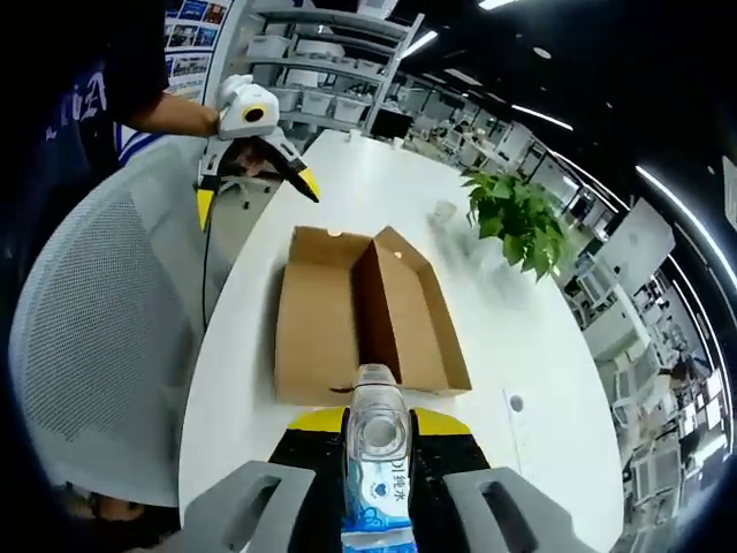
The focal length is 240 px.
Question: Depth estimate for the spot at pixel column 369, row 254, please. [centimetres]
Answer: Depth: 46.0 cm.

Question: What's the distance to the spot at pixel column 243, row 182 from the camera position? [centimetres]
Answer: Close to 170.4 cm.

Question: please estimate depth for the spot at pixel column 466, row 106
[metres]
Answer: 4.694 m or so.

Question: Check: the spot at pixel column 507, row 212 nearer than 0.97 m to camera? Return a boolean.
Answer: True

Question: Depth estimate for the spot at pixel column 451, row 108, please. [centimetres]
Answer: The spot at pixel column 451, row 108 sits about 483.8 cm away.

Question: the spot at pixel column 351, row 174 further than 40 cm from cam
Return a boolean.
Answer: True

